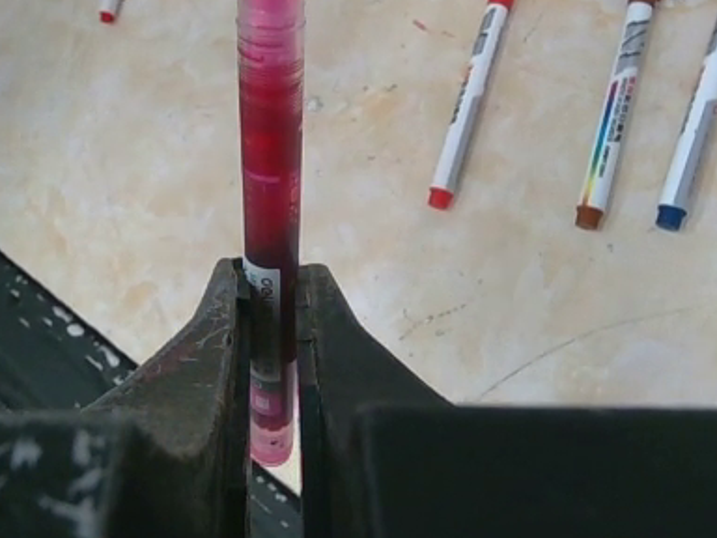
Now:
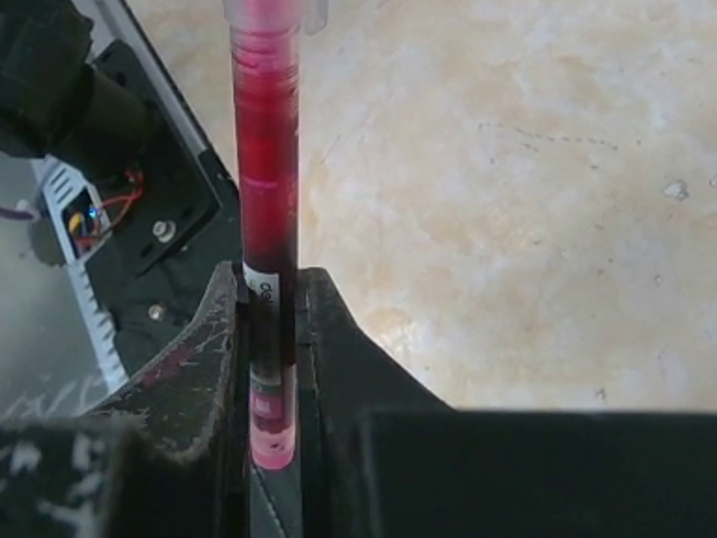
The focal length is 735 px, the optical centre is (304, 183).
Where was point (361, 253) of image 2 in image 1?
[106, 251]
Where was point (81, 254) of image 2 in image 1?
out of view
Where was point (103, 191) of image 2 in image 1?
out of view
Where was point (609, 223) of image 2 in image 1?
hidden
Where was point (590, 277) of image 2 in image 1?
hidden
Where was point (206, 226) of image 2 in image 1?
out of view
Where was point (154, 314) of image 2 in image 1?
out of view
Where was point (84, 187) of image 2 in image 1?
out of view
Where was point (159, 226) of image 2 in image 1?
out of view
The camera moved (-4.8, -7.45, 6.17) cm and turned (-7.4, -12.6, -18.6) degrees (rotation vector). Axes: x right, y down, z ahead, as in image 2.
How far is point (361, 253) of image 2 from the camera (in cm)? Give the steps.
Match in image 1: (106, 251)
Lens distortion: small
With the camera's turn undone = (106, 251) rotated by (7.4, 12.6, 18.6) degrees = (274, 118)
Disparity in y = 118 - 253 = -135 px
Pixels from centre = 118 - 183 = -65 px
Depth = (focal length · move down - pixels from centre · move ahead) / disparity = (735 · (-7.45) - (-65) · 6.17) / (-135) = (-5475.75 - (-401.05)) / (-135) = -5074.7 / (-135) = 37.6 cm
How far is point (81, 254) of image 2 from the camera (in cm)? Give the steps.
Match in image 1: out of view, so can't triangulate
Depth by eye ≈ 48.9 cm
